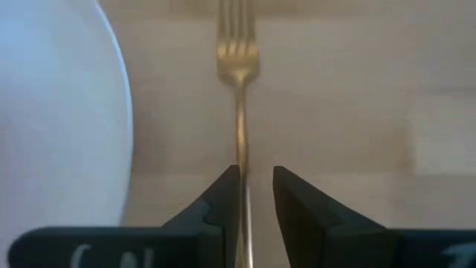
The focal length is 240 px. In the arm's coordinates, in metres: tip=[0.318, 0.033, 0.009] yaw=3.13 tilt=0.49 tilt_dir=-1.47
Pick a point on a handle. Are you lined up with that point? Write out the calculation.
Handle: at (243, 150)
Spot straight below the gripper: (258, 173)
Error right in the image: about -0.009 m
Error up in the image: about 0.013 m
Image right, in the arm's axes = (cos(yaw), sin(yaw)) = (cos(3.13), sin(3.13)) = (-1.000, 0.012)
Image up, in the arm's axes = (-sin(yaw), cos(yaw)) = (-0.012, -1.000)
Move = error right * image right + error up * image up = -0.009 * (-1.000, 0.012) + 0.013 * (-0.012, -1.000) = (0.009, -0.013) m
Target = tip + move = (0.318, 0.033) + (0.009, -0.013) = (0.327, 0.020) m
Length of the move = sqrt(0.009^2 + (-0.013)^2) = 0.016 m
Lined up (within 0.02 m)? 0.016 < 0.02, so yes
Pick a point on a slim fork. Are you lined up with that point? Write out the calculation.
Slim fork: at (238, 52)
Spot straight below the gripper: (258, 173)
Error right in the image: about -0.012 m
Error up in the image: about 0.070 m
Image right, in the arm's axes = (cos(yaw), sin(yaw)) = (cos(3.13), sin(3.13)) = (-1.000, 0.012)
Image up, in the arm's axes = (-sin(yaw), cos(yaw)) = (-0.012, -1.000)
Move = error right * image right + error up * image up = -0.012 * (-1.000, 0.012) + 0.070 * (-0.012, -1.000) = (0.011, -0.070) m
Target = tip + move = (0.318, 0.033) + (0.011, -0.070) = (0.329, -0.037) m
Length of the move = sqrt(0.011^2 + (-0.070)^2) = 0.071 m
Lined up (within 0.02 m)? 0.071 >= 0.02, so no
